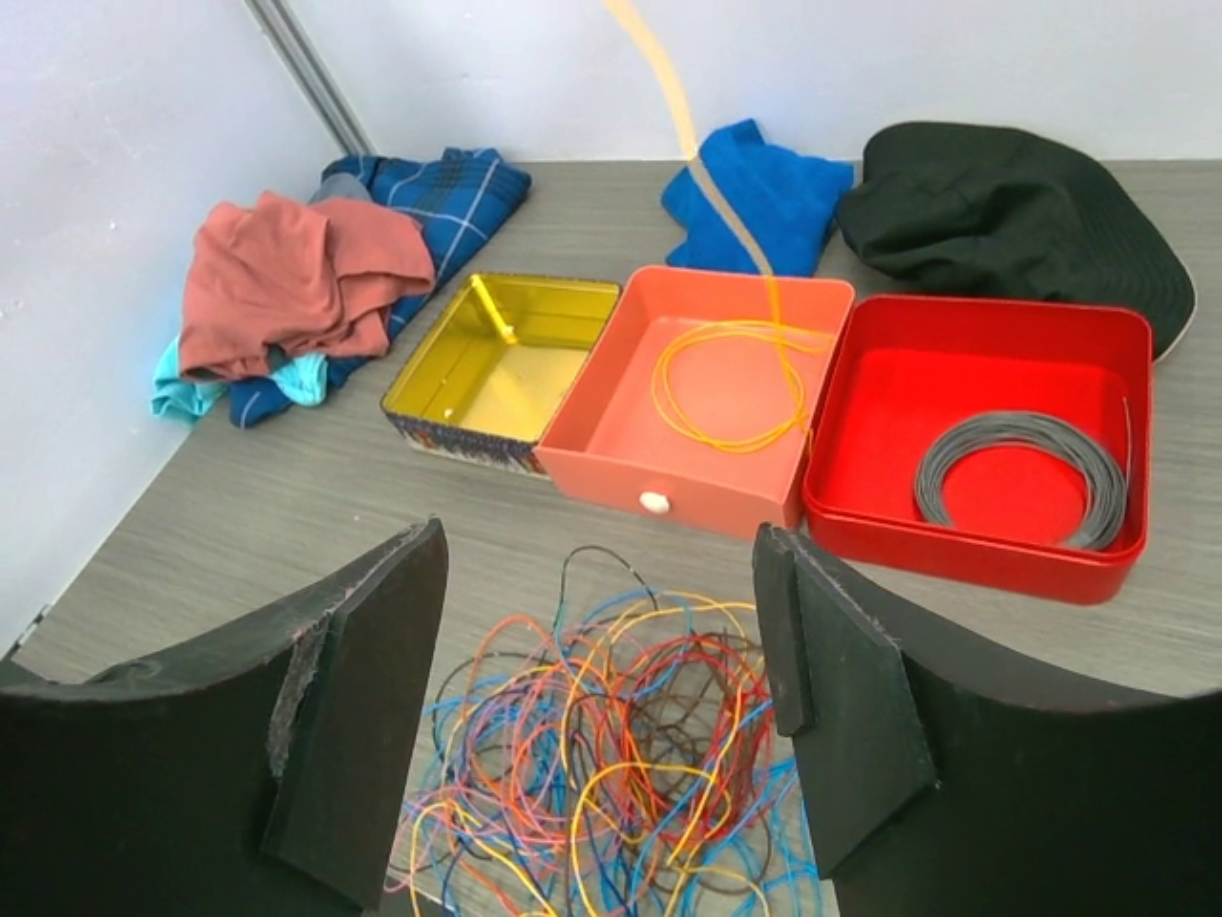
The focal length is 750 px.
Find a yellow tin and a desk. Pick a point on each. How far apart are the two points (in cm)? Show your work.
Yellow tin: pixel (447, 428), depth: about 59.2 cm
Desk: pixel (287, 514), depth: about 66.4 cm
Offset across the image: about 17.6 cm
Depth offset = 66.4 - 59.2 = 7.2 cm
Distance = sqrt(offset across the image^2 + depth offset^2) = sqrt(17.6^2 + 7.2^2) = 19.0 cm
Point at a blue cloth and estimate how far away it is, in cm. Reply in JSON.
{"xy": [766, 190], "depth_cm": 65.9}
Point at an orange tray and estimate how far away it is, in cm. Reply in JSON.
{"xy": [667, 488], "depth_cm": 50.1}
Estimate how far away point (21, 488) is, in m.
0.712
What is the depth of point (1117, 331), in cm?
48.0
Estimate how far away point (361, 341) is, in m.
0.732
